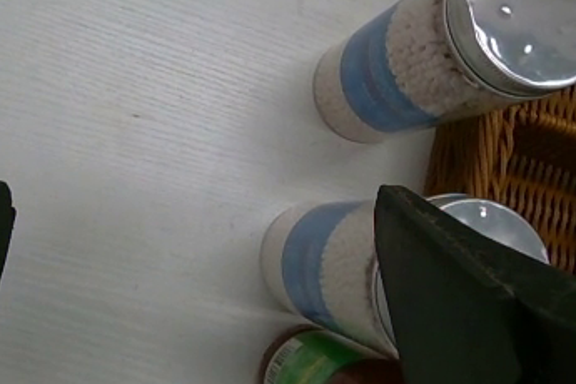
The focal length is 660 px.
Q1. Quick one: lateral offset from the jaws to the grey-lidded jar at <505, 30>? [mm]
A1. 102 millimetres to the right, approximately.

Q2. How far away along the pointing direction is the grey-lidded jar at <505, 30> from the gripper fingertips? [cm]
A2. 8.1 centimetres more.

